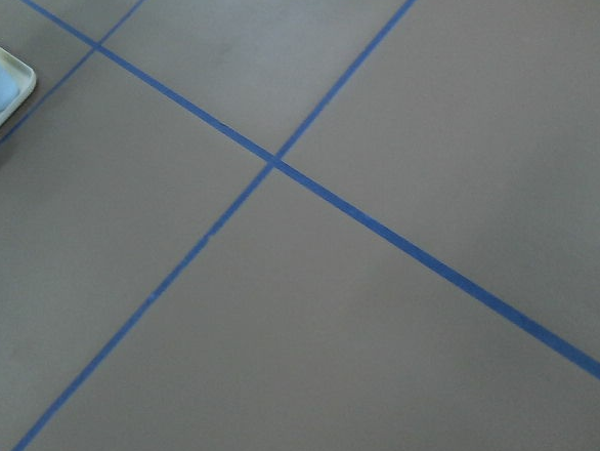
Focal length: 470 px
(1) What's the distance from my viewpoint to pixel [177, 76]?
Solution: approx. 63.5 cm
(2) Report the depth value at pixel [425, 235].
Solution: approx. 42.1 cm
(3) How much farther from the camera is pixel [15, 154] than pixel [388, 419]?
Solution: approx. 30.2 cm
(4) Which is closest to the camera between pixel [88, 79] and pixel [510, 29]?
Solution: pixel [510, 29]
